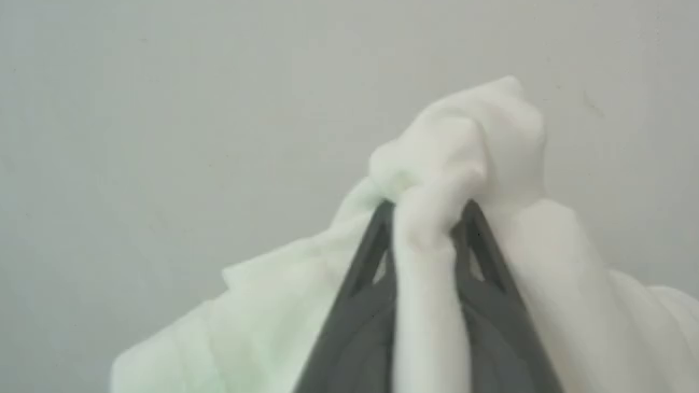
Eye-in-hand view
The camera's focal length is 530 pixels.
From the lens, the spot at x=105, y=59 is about 51cm away.
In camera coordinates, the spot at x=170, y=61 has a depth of 50cm.
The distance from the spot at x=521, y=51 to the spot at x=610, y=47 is 7cm.
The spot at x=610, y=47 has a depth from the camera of 40cm.
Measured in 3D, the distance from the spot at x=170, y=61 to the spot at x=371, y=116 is 18cm.
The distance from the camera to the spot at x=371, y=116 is 47cm.
